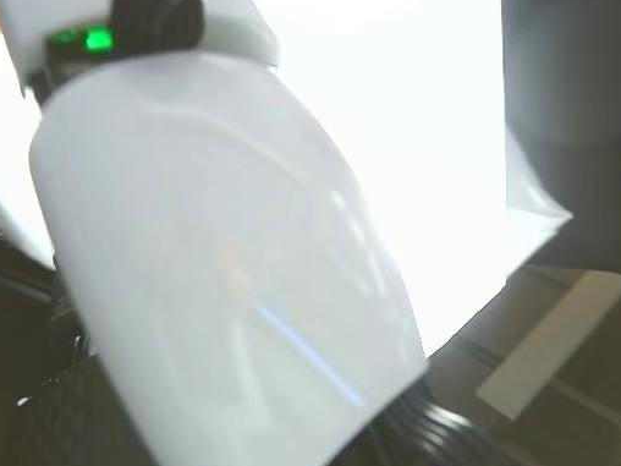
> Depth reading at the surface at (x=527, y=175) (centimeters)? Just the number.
65.5
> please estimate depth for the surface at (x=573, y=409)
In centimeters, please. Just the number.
180.7
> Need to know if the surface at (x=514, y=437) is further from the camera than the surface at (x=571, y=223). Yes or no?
yes
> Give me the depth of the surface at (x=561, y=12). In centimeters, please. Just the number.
53.4
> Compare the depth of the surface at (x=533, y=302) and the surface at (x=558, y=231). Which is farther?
surface at (x=533, y=302)
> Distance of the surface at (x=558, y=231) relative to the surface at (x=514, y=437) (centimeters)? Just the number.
155.3
